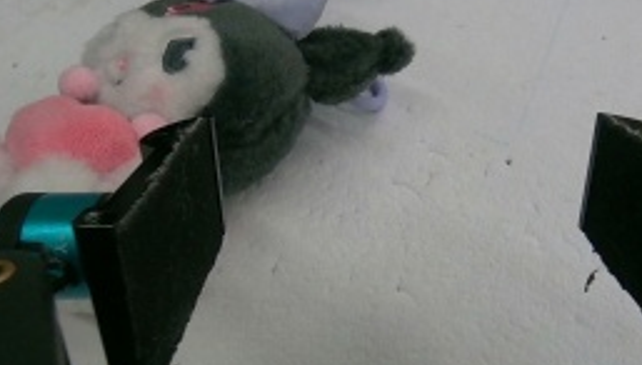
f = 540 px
Operator: Camera-to-surface at (563, 236) range? Roughly is fine.
Robot: 17 cm
Operator: Figure out whether the surface at (226, 6) or the surface at (428, 53) is nearer the camera.
Robot: The surface at (226, 6)
Operator: Between the surface at (433, 201) and the surface at (226, 6), what's the distance? Roughly is fine.
Robot: 9 cm
Operator: Estimate the real-world distance between the surface at (563, 236) and the surface at (413, 168). Roughly is fine.
Robot: 5 cm
Operator: So how far is the surface at (380, 358) from the surface at (350, 18)? Roughly is fine.
Robot: 15 cm
Operator: camera to the surface at (380, 358) distance pls
Roughly is fine.
Robot: 15 cm
